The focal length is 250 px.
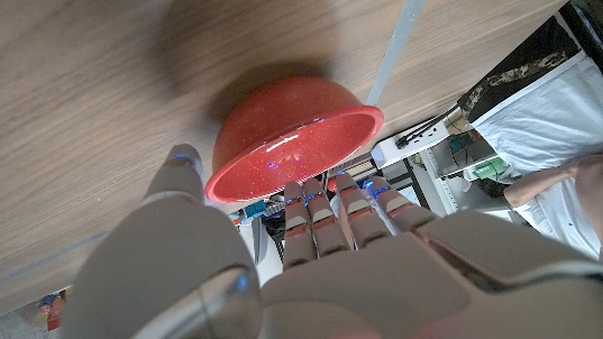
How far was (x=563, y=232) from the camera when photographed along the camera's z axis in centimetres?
110.0

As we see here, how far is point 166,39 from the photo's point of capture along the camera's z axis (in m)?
0.13

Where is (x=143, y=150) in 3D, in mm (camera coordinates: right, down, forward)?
(-134, -14, 203)

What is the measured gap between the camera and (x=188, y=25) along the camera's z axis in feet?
0.41

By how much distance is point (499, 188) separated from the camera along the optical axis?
5.892 feet

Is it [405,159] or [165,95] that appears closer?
[165,95]

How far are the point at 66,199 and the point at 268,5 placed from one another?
244 millimetres

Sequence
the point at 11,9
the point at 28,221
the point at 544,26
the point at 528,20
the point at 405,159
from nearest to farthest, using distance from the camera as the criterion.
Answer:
the point at 11,9 → the point at 28,221 → the point at 528,20 → the point at 544,26 → the point at 405,159

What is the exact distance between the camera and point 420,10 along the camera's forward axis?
19.9 centimetres

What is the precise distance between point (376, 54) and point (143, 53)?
7.11 inches

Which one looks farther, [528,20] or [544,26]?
[544,26]

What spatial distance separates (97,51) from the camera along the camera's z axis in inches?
4.55

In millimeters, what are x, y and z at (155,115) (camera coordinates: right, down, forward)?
(-103, -35, 172)

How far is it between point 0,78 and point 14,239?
0.818 feet

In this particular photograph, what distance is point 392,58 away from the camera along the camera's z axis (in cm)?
24.7

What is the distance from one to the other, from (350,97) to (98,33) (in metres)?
0.14

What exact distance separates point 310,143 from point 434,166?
216.1 cm

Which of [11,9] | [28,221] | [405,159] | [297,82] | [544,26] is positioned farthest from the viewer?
[405,159]

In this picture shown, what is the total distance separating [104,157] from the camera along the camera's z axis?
0.19m

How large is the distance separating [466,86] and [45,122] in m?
0.54

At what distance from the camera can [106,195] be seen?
9.67 inches

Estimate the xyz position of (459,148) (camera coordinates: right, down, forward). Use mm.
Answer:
(1227, -140, 2049)

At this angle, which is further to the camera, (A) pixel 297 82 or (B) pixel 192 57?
(A) pixel 297 82
